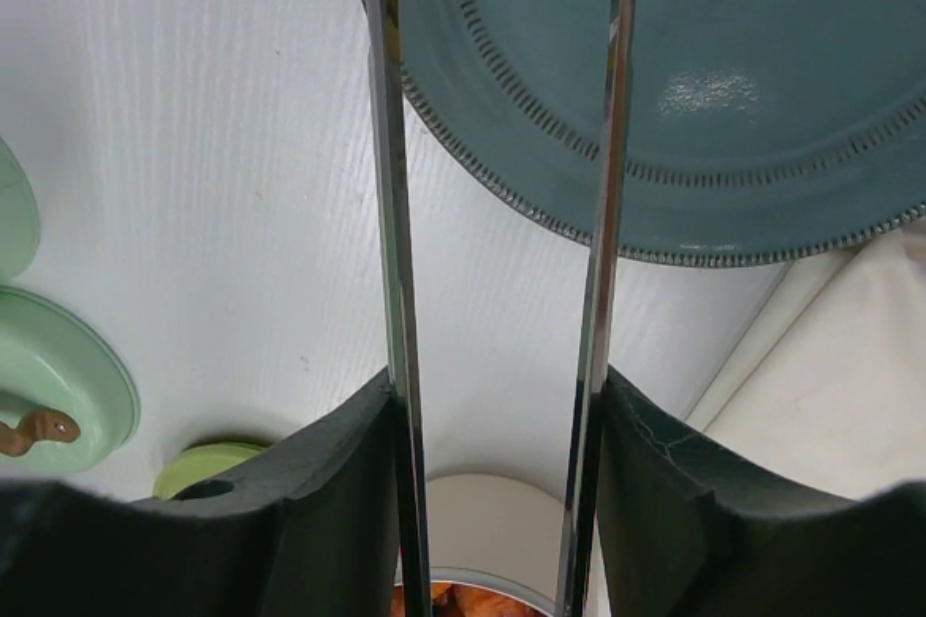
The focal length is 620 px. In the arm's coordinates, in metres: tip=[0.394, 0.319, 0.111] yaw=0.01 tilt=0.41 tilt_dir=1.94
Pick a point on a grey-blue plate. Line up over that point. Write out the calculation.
Grey-blue plate: pixel (820, 97)
Where the gripper would land: (540, 218)
Offset right in the image ≈ 0.087 m
Offset up in the image ≈ 0.050 m
Image right, in the arm's axes = (cos(yaw), sin(yaw)) = (cos(0.01), sin(0.01)) = (1.000, 0.010)
Image up, in the arm's axes = (-sin(yaw), cos(yaw)) = (-0.010, 1.000)
Move = offset right · image right + offset up · image up = 0.087 · (1.000, 0.010) + 0.050 · (-0.010, 1.000) = (0.086, 0.051) m
Goal = tip + move = (0.394, 0.319) + (0.086, 0.051) = (0.480, 0.370) m
Length of the move = √(0.086² + 0.051²) = 0.100 m
Lined up before moving (within 0.02 m)? 0.100 ≥ 0.02, so no
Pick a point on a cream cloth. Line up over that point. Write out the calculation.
Cream cloth: pixel (884, 389)
Where the gripper would land: (540, 218)
Offset right in the image ≈ 0.131 m
Offset up in the image ≈ -0.053 m
Image right, in the arm's axes = (cos(yaw), sin(yaw)) = (cos(0.01), sin(0.01)) = (1.000, 0.010)
Image up, in the arm's axes = (-sin(yaw), cos(yaw)) = (-0.010, 1.000)
Move = offset right · image right + offset up · image up = 0.131 · (1.000, 0.010) + (-0.053) · (-0.010, 1.000) = (0.132, -0.052) m
Goal = tip + move = (0.394, 0.319) + (0.132, -0.052) = (0.526, 0.267) m
Length of the move = √(0.132² + (-0.052)²) = 0.142 m
Lined up before moving (within 0.02 m)? 0.142 ≥ 0.02, so no
